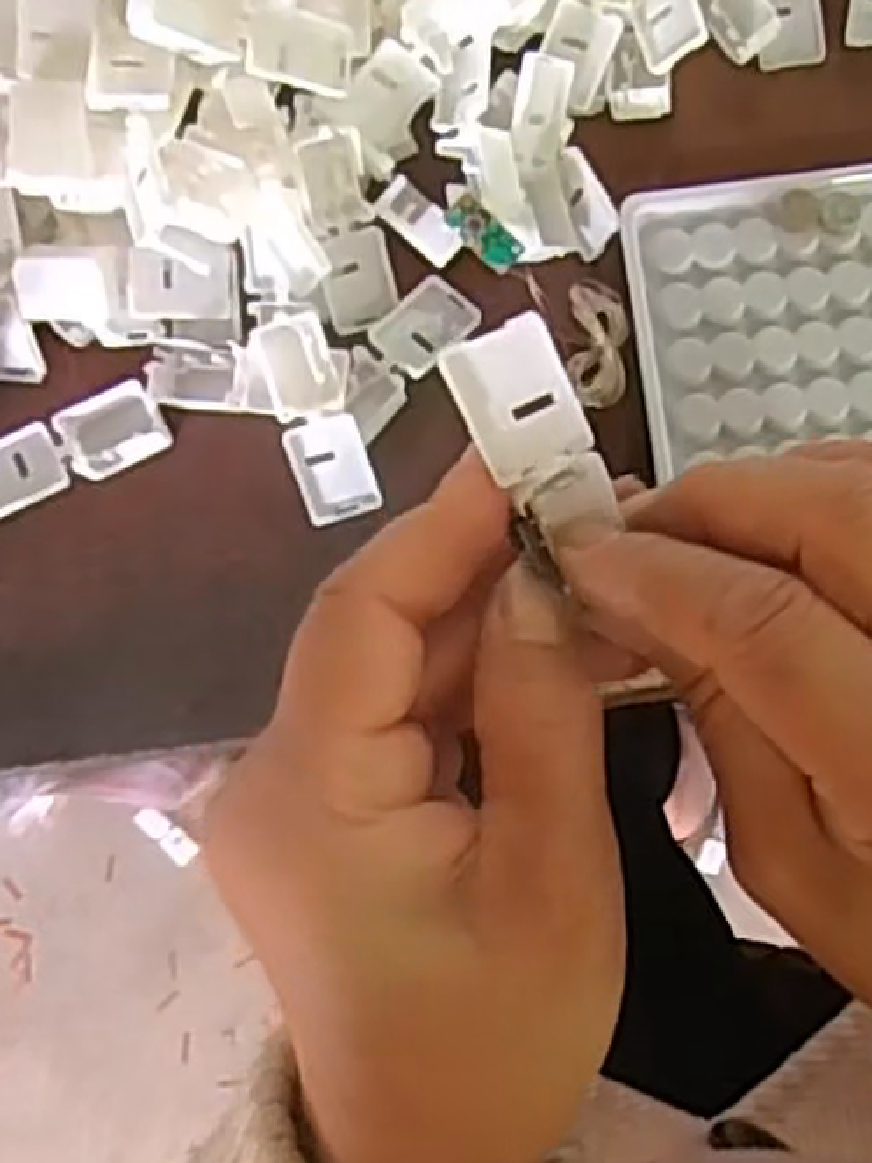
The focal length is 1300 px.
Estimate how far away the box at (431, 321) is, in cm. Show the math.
Endpoints: (385, 364), (462, 294)
True size ≈ 2.9 cm
Apparent size = sqrt((462 - 385)^2 + (364 - 294)^2) = 104 px
Depth = focal length * true size / apparent size = 1300 * 2.9 / 104 = 36.2 cm
